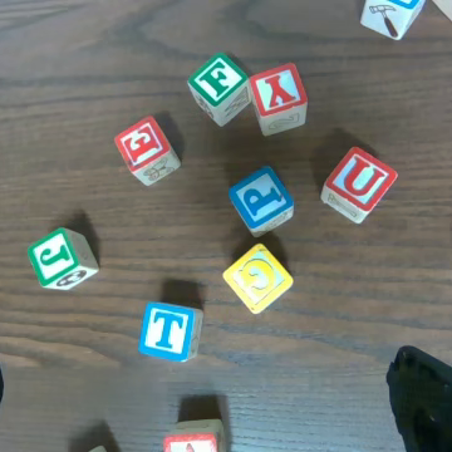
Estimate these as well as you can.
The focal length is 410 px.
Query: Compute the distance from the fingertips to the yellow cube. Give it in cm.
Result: 14 centimeters
